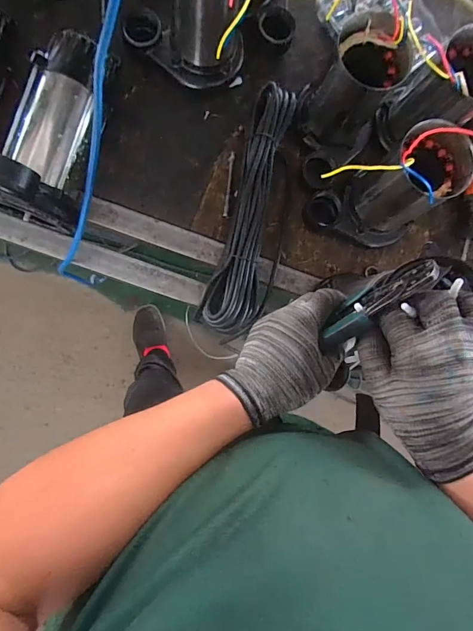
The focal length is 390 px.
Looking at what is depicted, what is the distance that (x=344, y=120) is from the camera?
0.566 m

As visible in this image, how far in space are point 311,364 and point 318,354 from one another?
0.039 ft

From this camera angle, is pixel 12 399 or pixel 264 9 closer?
pixel 264 9

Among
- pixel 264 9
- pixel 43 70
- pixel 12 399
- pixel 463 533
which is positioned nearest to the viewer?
pixel 463 533

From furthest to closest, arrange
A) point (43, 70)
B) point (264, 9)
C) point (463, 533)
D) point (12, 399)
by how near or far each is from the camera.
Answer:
point (12, 399) → point (264, 9) → point (43, 70) → point (463, 533)

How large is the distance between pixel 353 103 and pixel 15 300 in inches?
46.04

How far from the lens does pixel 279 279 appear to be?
0.600 metres

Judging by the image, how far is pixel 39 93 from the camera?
1.585 feet

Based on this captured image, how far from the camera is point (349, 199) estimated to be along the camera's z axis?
58.6 cm

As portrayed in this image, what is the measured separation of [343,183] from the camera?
0.585 m

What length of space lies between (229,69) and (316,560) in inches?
24.05

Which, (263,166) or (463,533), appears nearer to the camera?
(463,533)

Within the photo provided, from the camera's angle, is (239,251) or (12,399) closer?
(239,251)

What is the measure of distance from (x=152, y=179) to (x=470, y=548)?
55.4 cm

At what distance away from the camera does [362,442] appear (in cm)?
37.4

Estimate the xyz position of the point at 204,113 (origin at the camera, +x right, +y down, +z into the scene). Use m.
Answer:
(-0.048, -0.303, 0.589)

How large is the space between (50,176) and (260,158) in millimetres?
277

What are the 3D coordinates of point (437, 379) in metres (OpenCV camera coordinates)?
(0.159, 0.050, 0.310)

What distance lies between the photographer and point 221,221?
58.6 centimetres

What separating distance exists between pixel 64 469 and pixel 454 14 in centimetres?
87.1

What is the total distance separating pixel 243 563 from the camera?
22.6 cm

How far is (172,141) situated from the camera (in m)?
0.586

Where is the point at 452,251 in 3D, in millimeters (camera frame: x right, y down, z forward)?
(351, -104, 637)
